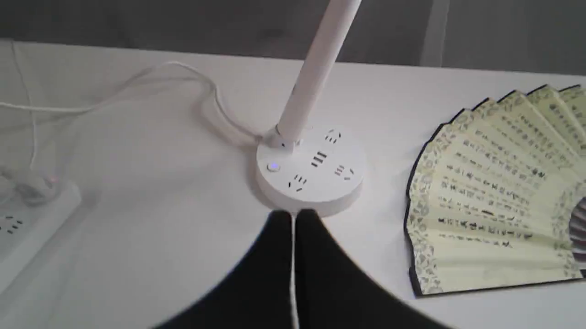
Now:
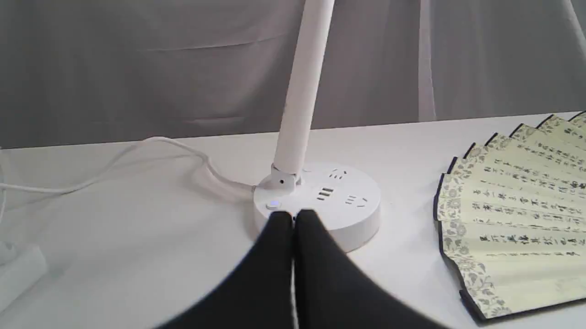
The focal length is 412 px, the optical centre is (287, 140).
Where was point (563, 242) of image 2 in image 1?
[503, 233]
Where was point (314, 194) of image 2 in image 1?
[309, 158]
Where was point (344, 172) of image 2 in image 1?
[339, 134]
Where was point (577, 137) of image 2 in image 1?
[558, 116]
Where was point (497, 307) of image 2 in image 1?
[433, 286]
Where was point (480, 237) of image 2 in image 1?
[439, 219]
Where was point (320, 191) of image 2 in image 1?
[315, 155]
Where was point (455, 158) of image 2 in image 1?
[441, 125]
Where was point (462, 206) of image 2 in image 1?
[433, 182]
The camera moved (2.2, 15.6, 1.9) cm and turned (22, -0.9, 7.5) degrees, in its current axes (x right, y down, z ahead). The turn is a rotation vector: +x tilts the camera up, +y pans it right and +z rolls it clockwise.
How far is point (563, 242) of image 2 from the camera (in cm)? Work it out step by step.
In image 1: (503, 233)
Lens distortion: small
Corrected for the turn = (503, 233) rotated by (-22, 0.9, -7.5) degrees = (573, 389)
Shift in y = 389 - 242 = 147 px
Pixels from centre = 389 - 140 = 249 px
Depth = (focal length * move down - pixels from centre * move ahead) / shift = (412 * 15.6 - 249 * 1.9) / 147 = (6427.2 - 473.1) / 147 = 5954.1 / 147 = 40.5 cm
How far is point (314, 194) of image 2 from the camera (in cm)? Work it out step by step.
In image 1: (309, 158)
Lens distortion: small
Corrected for the turn = (309, 158) rotated by (-22, 0.9, -7.5) degrees = (332, 323)
Shift in y = 323 - 194 = 129 px
Pixels from centre = 323 - 140 = 183 px
Depth = (focal length * move down - pixels from centre * move ahead) / shift = (412 * 15.6 - 183 * 1.9) / 129 = (6427.2 - 347.7) / 129 = 6079.5 / 129 = 47.1 cm
